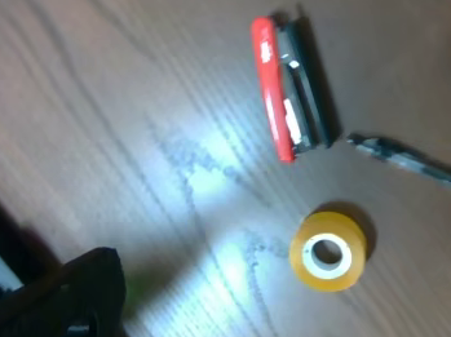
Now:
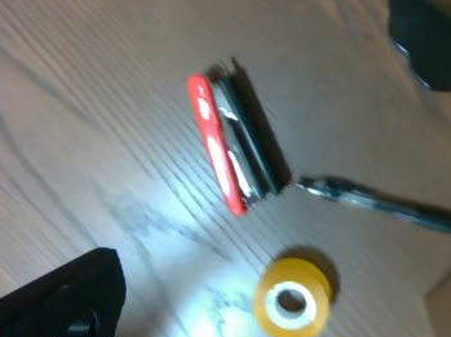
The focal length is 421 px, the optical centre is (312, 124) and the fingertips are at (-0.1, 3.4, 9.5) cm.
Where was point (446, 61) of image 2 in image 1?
out of view
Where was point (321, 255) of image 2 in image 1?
[361, 211]
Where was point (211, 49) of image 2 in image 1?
out of view
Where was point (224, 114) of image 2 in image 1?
[284, 61]
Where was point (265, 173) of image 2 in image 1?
[318, 125]
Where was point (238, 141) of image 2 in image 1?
[296, 89]
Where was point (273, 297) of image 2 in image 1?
[310, 247]
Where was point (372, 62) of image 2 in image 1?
[441, 25]
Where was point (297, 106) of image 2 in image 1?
[358, 61]
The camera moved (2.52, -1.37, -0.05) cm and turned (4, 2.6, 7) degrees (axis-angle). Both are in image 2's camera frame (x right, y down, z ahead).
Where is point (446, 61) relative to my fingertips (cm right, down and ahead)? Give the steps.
Match in image 1: out of view, so can't triangulate
Depth ≈ 27.4 cm
Right of the camera = (x − centre x) × depth ÷ focal length = (446 − 312) × 27.4 ÷ 421 = 8.7 cm
Down from the camera = (y − centre y) × depth ÷ focal length = (61 − 124) × 27.4 ÷ 421 = -4.1 cm
From the fingertips = (right, down, depth) − fingertips = (8.7, -4.1, 27.4) − (-0.1, 3.4, 9.5) = (8.8, -7.5, 17.9) cm
Between the fingers? no
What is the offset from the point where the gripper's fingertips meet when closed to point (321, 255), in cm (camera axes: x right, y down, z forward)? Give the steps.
Match in image 1: (361, 211)
Lens distortion: small
Without the rotation = (361, 211) rotated by (-4, -2.6, -7) degrees = (355, 236)
Parallax in x = 355 − 321 = 34 px
Pixels from centre = 355 − 312 = 43 px
Depth = (focal length × move right − pixels from centre × move ahead) ÷ parallax = (421 × 2.52 − 43 × (-0.05)) ÷ 34 = (1060.92 − (-2.15)) ÷ 34 = 1063.07 ÷ 34 = 31.3 cm
Right of the camera = (x − centre x) × depth ÷ focal length = (321 − 312) × 31.3 ÷ 421 = 0.7 cm
Down from the camera = (y − centre y) × depth ÷ focal length = (255 − 124) × 31.3 ÷ 421 = 9.7 cm
From the fingertips = (right, down, depth) − fingertips = (0.7, 9.7, 31.3) − (-0.1, 3.4, 9.5) = (0.8, 6.3, 21.8) cm
Between the fingers? no
